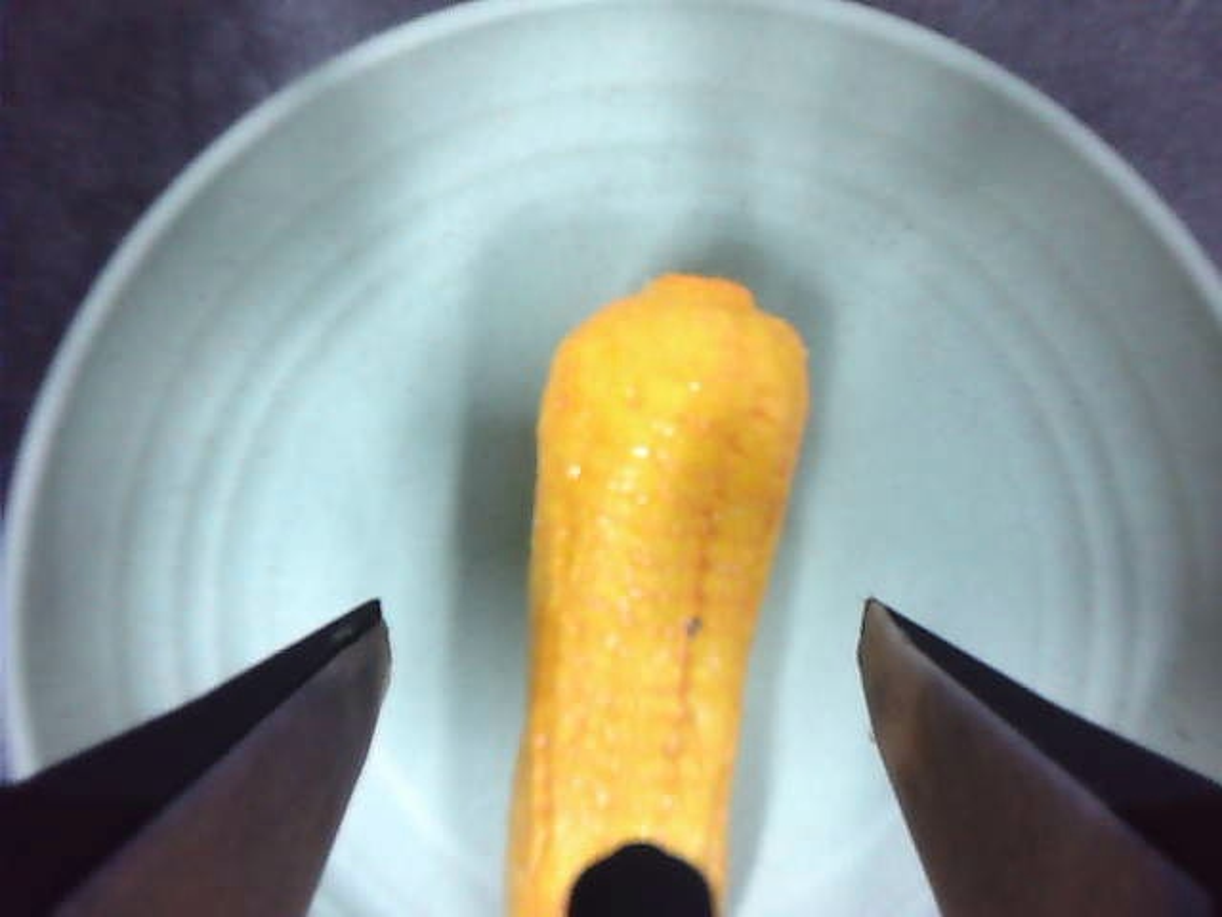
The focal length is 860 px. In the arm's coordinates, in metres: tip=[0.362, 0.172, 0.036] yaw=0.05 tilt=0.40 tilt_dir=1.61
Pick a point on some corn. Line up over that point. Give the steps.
Corn: at (659, 575)
Spot straight below the gripper: (625, 622)
Gap right in the image ≈ 0.004 m
Gap up in the image ≈ 0.009 m
Image right, in the arm's axes = (cos(yaw), sin(yaw)) = (cos(0.05), sin(0.05)) = (0.999, 0.050)
Image up, in the arm's axes = (-sin(yaw), cos(yaw)) = (-0.050, 0.999)
Move = gap right × image right + gap up × image up = 0.004 × (0.999, 0.050) + 0.009 × (-0.050, 0.999) = (0.004, 0.009) m
Goal = tip + move = (0.362, 0.172) + (0.004, 0.009) = (0.366, 0.181) m
Distance to move = √(0.004² + 0.009²) = 0.010 m
Lined up before the move (within 0.02 m)? 0.010 < 0.02, so yes
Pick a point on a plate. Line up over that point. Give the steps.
Plate: at (231, 383)
Spot straight below the gripper: (625, 622)
Gap right in the image ≈ -0.066 m
Gap up in the image ≈ 0.037 m
Image right, in the arm's axes = (cos(yaw), sin(yaw)) = (cos(0.05), sin(0.05)) = (0.999, 0.050)
Image up, in the arm's axes = (-sin(yaw), cos(yaw)) = (-0.050, 0.999)
Move = gap right × image right + gap up × image up = -0.066 × (0.999, 0.050) + 0.037 × (-0.050, 0.999) = (-0.068, 0.034) m
Goal = tip + move = (0.362, 0.172) + (-0.068, 0.034) = (0.294, 0.206) m
Distance to move = √((-0.068)² + 0.034²) = 0.076 m
Lined up before the move (within 0.02 m)? 0.076 ≥ 0.02, so no
